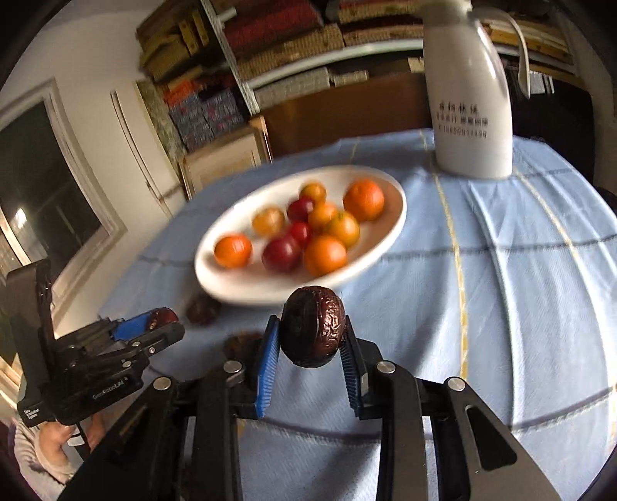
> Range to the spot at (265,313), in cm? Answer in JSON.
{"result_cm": 22.1}
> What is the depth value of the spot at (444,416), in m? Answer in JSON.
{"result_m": 0.053}
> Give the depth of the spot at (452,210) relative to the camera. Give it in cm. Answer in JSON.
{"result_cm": 24.2}
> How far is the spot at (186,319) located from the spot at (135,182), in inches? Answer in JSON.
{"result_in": 51.1}
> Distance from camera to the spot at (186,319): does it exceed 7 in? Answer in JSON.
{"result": true}
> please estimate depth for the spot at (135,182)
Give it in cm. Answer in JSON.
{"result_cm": 105.4}
